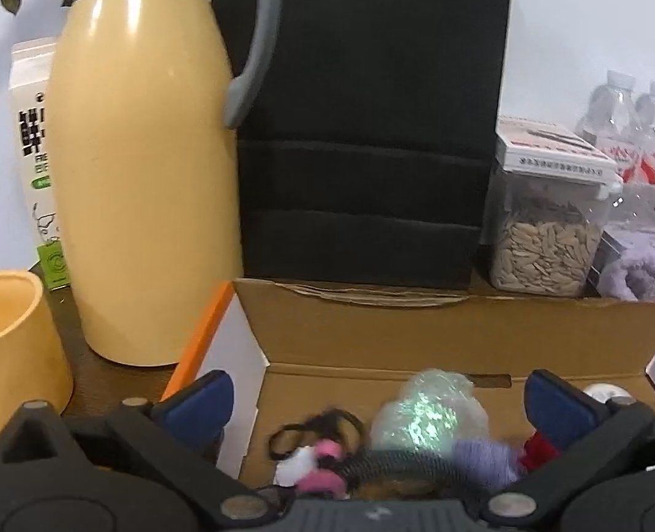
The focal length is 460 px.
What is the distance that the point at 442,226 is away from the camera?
1.308 ft

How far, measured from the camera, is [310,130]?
38.5cm

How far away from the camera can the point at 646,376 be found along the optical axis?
0.290 meters

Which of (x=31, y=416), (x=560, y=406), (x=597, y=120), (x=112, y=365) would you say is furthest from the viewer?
(x=597, y=120)

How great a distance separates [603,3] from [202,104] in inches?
17.39

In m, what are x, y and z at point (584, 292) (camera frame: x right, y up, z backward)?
(0.251, -0.027, -0.399)

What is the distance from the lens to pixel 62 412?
262 millimetres

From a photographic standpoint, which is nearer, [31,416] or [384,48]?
[31,416]

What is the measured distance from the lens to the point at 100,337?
11.85 inches

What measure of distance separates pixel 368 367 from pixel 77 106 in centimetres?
25.3

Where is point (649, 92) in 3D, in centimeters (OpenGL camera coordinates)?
(36.2, 20.1, -39.9)

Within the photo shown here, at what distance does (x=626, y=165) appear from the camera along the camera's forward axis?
0.411 meters

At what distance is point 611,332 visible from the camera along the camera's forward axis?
27.6 centimetres

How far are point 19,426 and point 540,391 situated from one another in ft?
0.452

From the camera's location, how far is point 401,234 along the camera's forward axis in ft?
1.333

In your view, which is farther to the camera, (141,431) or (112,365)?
(112,365)

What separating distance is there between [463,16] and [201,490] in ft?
1.201

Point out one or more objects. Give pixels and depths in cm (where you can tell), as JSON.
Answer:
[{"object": "purple scrunchie", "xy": [484, 456]}, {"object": "open cardboard box", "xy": [444, 336], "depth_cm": 28.7}, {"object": "seed jar", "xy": [547, 243], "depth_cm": 38.2}, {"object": "black paper bag", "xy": [371, 98], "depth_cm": 36.4}, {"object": "yellow jug", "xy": [150, 158], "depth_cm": 25.2}, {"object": "iridescent crinkled wrap", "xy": [426, 415], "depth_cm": 20.4}]
